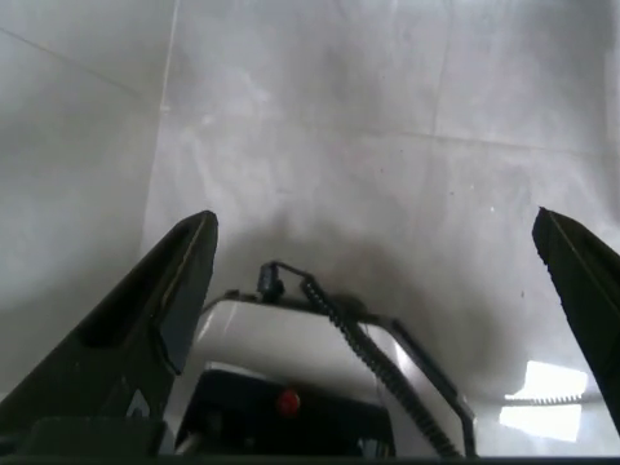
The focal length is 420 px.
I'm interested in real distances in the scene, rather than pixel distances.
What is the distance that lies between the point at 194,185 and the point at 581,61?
2.360 ft

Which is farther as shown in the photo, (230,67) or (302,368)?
(230,67)

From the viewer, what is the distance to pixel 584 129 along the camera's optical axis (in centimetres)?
61.1

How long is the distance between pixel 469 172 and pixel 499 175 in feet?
0.15

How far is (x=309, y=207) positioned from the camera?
0.77m

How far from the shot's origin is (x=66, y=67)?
28.39 inches

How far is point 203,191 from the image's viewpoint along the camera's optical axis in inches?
33.89

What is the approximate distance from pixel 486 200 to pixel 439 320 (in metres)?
0.22

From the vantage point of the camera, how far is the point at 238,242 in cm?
82.9

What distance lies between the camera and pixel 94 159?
2.609 ft

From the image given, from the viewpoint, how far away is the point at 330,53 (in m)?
0.74

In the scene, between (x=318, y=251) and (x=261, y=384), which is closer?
(x=261, y=384)

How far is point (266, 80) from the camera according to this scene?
786 millimetres

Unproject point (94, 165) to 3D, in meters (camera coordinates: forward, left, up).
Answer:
(0.797, 0.389, 0.121)

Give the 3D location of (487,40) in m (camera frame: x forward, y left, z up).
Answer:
(0.648, -0.285, 0.309)

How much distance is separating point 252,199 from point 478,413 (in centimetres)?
55.4

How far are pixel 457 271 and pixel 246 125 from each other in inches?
18.59

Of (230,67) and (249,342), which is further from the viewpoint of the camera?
(230,67)

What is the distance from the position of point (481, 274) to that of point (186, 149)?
61.2 cm

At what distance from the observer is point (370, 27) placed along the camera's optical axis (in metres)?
0.71

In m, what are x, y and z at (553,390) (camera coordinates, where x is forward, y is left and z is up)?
(0.644, -0.394, -0.257)
